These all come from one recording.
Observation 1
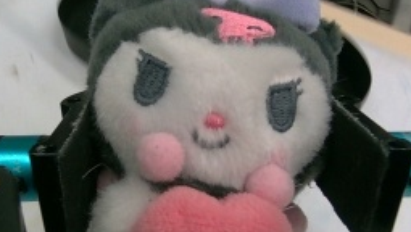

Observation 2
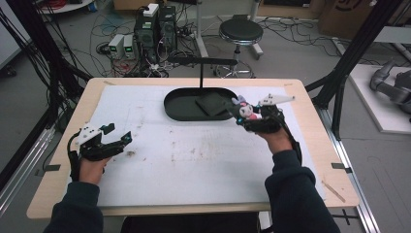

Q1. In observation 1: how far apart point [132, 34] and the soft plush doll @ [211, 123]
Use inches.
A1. 1.1

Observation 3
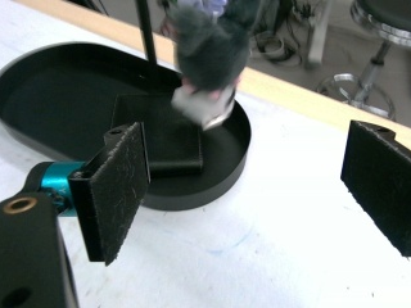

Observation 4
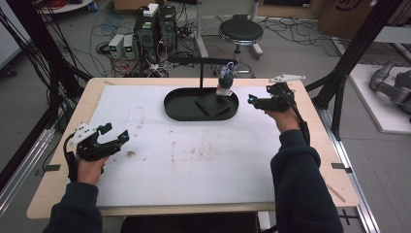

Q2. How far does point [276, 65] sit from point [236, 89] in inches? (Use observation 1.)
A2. 0.5

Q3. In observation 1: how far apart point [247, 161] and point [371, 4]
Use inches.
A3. 72.5

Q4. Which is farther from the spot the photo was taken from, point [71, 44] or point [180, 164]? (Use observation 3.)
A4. point [71, 44]

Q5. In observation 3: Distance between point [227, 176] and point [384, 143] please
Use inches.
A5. 6.7

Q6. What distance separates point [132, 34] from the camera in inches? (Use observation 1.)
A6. 3.3

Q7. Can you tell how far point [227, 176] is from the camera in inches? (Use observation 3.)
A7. 9.8

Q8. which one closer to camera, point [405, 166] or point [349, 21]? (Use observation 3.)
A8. point [405, 166]

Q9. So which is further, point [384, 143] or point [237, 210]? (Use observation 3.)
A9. point [237, 210]

